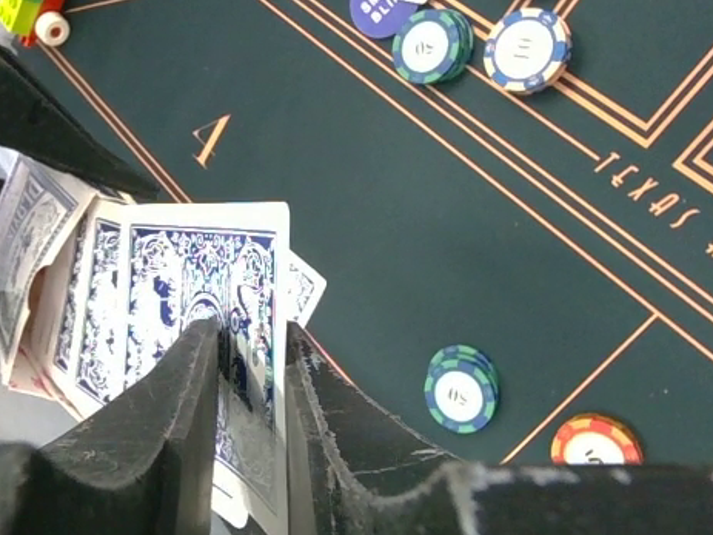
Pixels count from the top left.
<question>I'm trying to tell which is farther from the camera, the spot at column 564, row 67 or the spot at column 390, row 156. Reply in plain English.</question>
<answer>The spot at column 390, row 156 is farther.</answer>
<question>From where the camera sits, does the spot at column 358, row 324 lie nearer than the spot at column 367, row 417? Answer yes or no.</question>
<answer>no</answer>
<question>As seen in the photo, which lies farther from the camera: the spot at column 316, row 181 or the spot at column 45, row 211? Reply in plain English.</question>
<answer>I'd go with the spot at column 316, row 181.</answer>
<question>If you measured straight from the spot at column 390, row 156 to the spot at column 358, row 324 with a ruler, what would you get? Round it. Reply in plain English.</question>
<answer>Roughly 10 cm.</answer>
<question>Please determine how far apart the spot at column 367, row 417 and the spot at column 564, row 67 are. Round it. Reply in plain English.</question>
<answer>roughly 29 cm</answer>
<question>Could you estimate how far the spot at column 689, row 335 is from the camera? Round it. Reply in plain English.</question>
<answer>33 cm.</answer>
<question>So how far is the spot at column 689, row 335 from the spot at column 45, row 211? Round it. Reply in plain English.</question>
<answer>That's roughly 28 cm.</answer>
